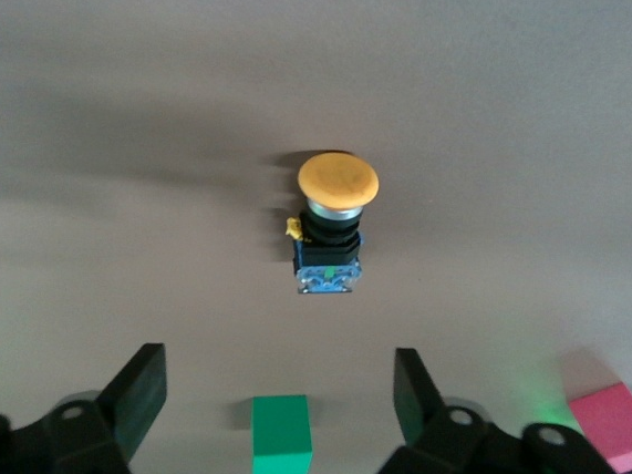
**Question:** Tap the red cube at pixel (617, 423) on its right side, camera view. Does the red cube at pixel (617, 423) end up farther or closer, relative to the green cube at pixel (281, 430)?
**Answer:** closer

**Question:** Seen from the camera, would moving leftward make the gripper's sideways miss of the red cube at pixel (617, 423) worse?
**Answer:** yes

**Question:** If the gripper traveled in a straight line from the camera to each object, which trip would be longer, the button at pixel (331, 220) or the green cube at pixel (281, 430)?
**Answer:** the green cube

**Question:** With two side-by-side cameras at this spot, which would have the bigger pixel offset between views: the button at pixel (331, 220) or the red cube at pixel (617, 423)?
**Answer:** the button

